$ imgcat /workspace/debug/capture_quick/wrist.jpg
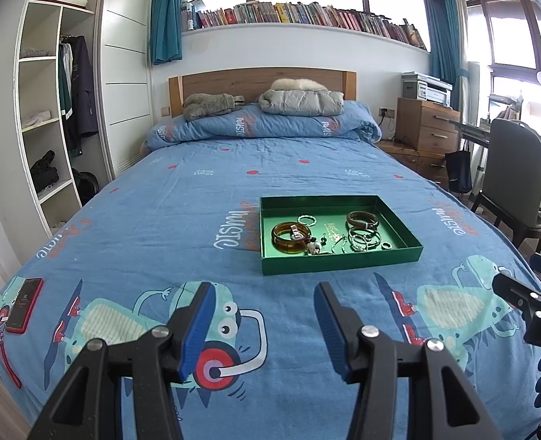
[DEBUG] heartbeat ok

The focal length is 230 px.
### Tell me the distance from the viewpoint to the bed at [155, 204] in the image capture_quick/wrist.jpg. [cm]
Roughly 61.2 cm.

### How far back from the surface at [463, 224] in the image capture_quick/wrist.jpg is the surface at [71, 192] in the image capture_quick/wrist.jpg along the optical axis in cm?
Roughly 49.8 cm.

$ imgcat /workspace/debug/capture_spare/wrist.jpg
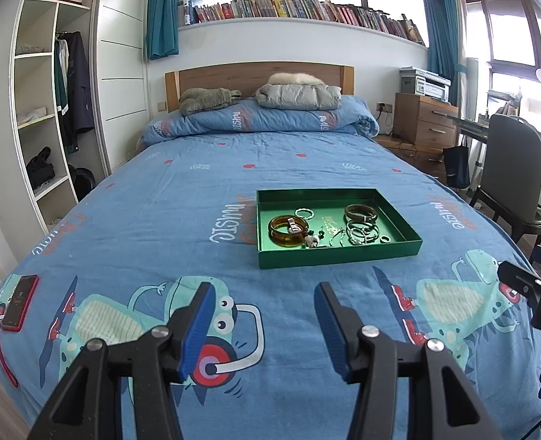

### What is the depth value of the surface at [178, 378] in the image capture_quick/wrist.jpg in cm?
Roughly 6.0 cm.

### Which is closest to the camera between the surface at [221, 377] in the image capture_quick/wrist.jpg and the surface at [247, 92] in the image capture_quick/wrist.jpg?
The surface at [221, 377] in the image capture_quick/wrist.jpg.

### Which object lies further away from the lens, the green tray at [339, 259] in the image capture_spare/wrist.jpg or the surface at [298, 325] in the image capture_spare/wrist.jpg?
The green tray at [339, 259] in the image capture_spare/wrist.jpg.

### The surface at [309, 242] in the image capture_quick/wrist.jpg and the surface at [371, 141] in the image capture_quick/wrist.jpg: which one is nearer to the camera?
The surface at [309, 242] in the image capture_quick/wrist.jpg.

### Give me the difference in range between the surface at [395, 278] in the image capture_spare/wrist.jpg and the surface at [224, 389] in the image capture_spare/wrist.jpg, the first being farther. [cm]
Roughly 12.7 cm.

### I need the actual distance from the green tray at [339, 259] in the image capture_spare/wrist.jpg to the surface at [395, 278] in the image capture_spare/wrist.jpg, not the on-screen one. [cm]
Roughly 10.2 cm.

